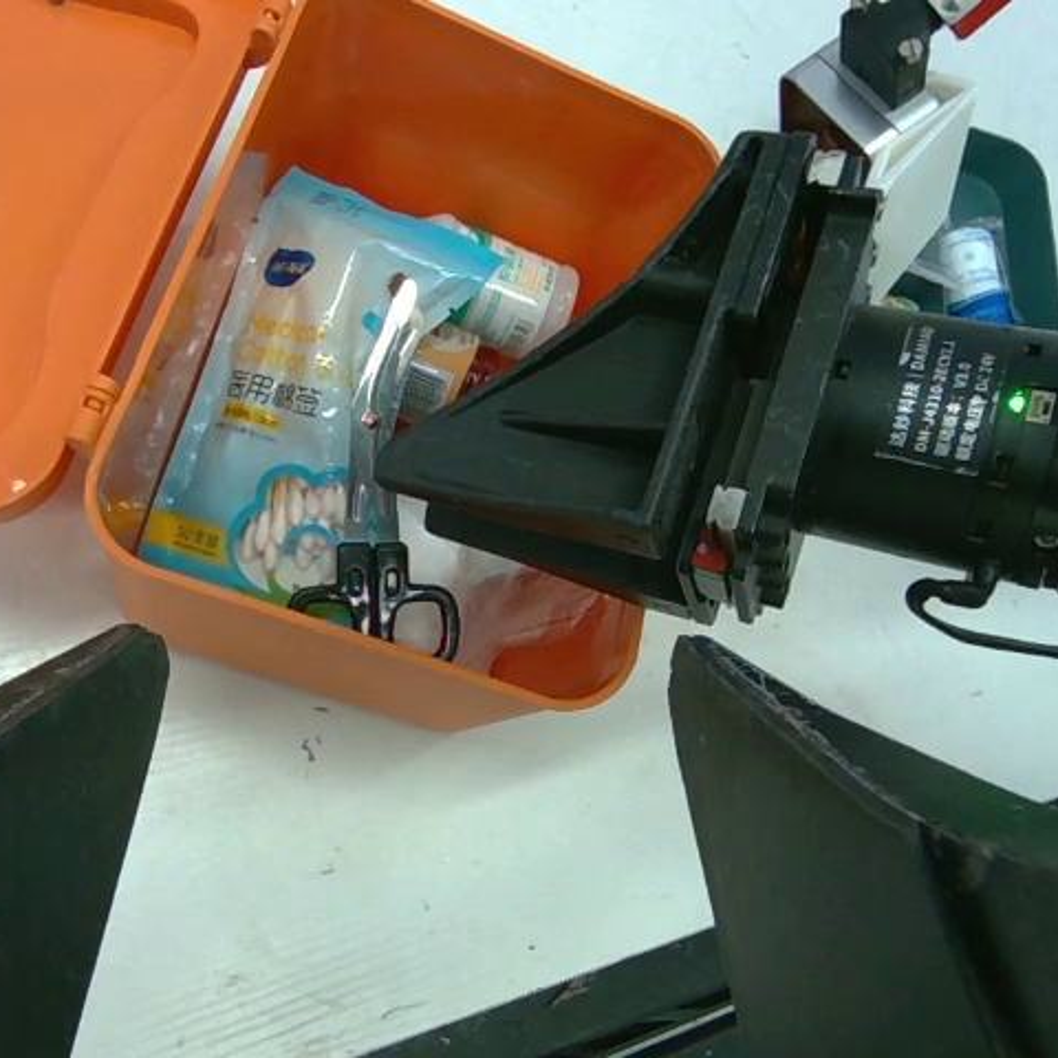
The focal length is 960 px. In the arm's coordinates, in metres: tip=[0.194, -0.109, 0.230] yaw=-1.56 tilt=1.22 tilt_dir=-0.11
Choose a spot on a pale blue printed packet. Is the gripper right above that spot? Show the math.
Pale blue printed packet: pixel (289, 375)
Where the gripper would land: (252, 764)
Offset right in the image ≈ -0.002 m
Offset up in the image ≈ 0.132 m
Image right, in the arm's axes = (cos(yaw), sin(yaw)) = (cos(-1.56), sin(-1.56)) = (0.011, -1.000)
Image up, in the arm's axes = (-sin(yaw), cos(yaw)) = (1.000, 0.011)
Move = offset right · image right + offset up · image up = -0.002 · (0.011, -1.000) + 0.132 · (1.000, 0.011) = (0.132, 0.003) m
New position = tip + move = (0.194, -0.109) + (0.132, 0.003) = (0.326, -0.106) m
Length of the move = √(0.132² + 0.003²) = 0.132 m
Lined up (within 0.02 m)? 0.132 ≥ 0.02, so no
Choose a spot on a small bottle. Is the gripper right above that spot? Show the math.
Small bottle: pixel (516, 289)
Where the gripper would land: (252, 764)
Offset right in the image ≈ 0.088 m
Offset up in the image ≈ 0.188 m
Image right, in the arm's axes = (cos(yaw), sin(yaw)) = (cos(-1.56), sin(-1.56)) = (0.011, -1.000)
Image up, in the arm's axes = (-sin(yaw), cos(yaw)) = (1.000, 0.011)
Move = offset right · image right + offset up · image up = 0.088 · (0.011, -1.000) + 0.188 · (1.000, 0.011) = (0.189, -0.086) m
New position = tip + move = (0.194, -0.109) + (0.189, -0.086) = (0.383, -0.195) m
Length of the move = √(0.189² + (-0.086)²) = 0.208 m
Lined up (within 0.02 m)? 0.208 ≥ 0.02, so no
